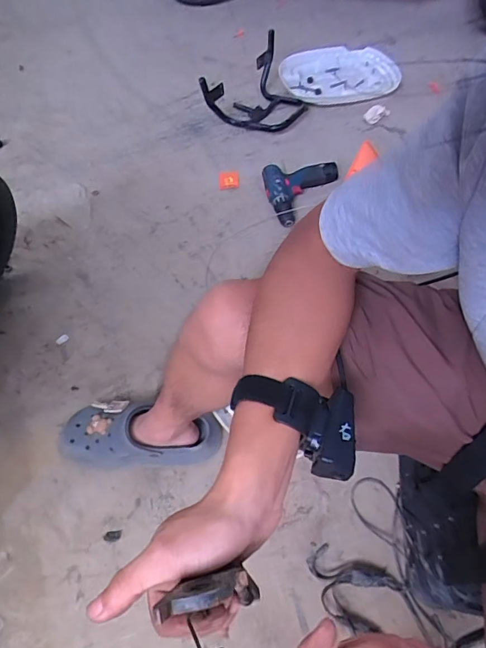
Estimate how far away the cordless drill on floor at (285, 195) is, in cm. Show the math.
Edge pixels: (261, 175), (338, 175)
Physical size ≈ 19.7 cm
Apparent size = 338 − 261 = 77 px
Focal length ≈ 450 px
Distance from the camera = focal length × physical size / apparent size = 450 × 19.7 / 77 = 115.1 cm
